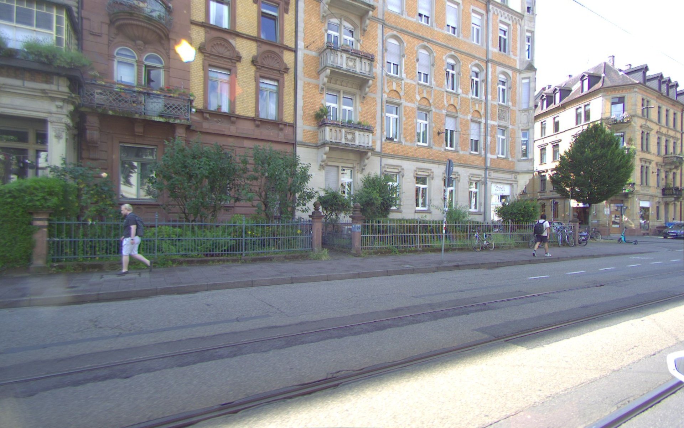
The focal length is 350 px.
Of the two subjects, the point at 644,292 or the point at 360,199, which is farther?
the point at 360,199

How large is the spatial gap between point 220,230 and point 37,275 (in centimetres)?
469

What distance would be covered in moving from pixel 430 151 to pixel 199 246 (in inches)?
663

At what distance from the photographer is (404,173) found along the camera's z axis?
21.9m

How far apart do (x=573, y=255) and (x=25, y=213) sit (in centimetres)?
1916

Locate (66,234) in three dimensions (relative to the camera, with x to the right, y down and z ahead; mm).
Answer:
(-8351, 501, 10512)

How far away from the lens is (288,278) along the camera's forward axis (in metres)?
8.76

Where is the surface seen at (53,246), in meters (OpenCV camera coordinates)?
(-7.91, 0.78, 9.52)

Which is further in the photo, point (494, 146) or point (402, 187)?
point (494, 146)

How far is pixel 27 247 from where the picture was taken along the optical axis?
323 inches

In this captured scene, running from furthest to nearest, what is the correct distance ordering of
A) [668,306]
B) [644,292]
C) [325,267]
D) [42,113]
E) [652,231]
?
[652,231]
[42,113]
[325,267]
[644,292]
[668,306]

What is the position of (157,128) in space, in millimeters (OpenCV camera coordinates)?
(-7959, -3615, 14926)

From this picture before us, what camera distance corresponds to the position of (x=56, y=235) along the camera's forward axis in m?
9.00

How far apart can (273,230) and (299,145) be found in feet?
22.3

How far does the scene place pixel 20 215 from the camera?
320 inches

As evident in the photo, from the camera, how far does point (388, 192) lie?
21556 mm

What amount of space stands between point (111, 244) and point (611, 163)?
103 feet

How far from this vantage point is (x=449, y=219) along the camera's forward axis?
16.4 meters

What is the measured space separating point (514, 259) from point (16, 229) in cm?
1525

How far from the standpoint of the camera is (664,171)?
42604 mm

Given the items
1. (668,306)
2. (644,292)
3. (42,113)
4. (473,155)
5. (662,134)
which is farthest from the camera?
(662,134)

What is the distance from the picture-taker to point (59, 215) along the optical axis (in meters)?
8.71

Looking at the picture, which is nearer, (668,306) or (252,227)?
(668,306)
